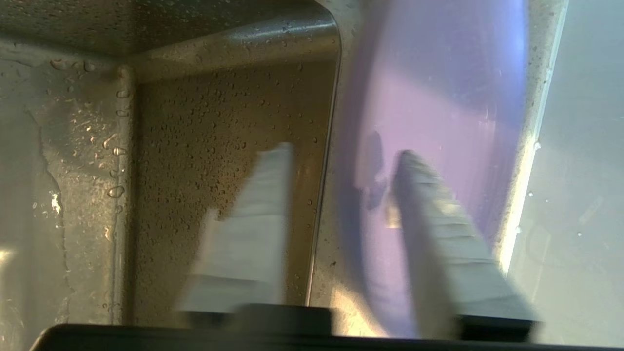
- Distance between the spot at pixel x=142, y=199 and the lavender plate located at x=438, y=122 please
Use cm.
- Roughly 23.8 cm in a straight line.
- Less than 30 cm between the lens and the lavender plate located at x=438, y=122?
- Yes.
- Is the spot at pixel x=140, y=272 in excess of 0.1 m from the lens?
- Yes.
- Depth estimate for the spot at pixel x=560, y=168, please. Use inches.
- Depth: 9.5 in.
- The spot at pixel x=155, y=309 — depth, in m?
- Roughly 0.266 m from the viewpoint.
